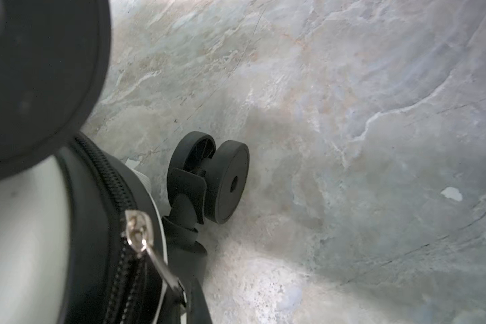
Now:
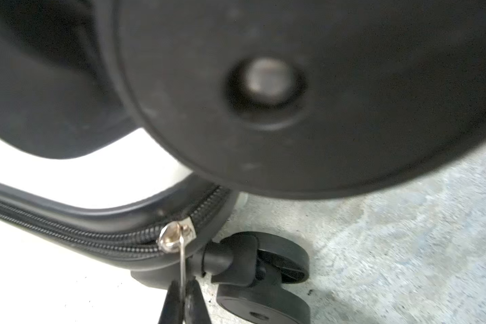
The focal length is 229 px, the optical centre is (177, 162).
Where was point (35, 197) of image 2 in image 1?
out of view
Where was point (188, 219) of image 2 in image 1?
moved
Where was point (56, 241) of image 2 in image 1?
out of view
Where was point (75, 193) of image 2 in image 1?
out of view
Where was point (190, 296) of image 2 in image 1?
on the gripper
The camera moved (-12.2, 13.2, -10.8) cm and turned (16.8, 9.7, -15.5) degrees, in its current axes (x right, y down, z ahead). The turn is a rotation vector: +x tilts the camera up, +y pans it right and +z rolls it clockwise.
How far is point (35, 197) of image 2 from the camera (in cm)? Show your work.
Same point in image 1: out of view, so can't triangulate
Depth ≈ 10.6 cm
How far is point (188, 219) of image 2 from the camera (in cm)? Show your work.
Same point in image 1: it moved, so can't triangulate
Depth ≈ 9.7 cm
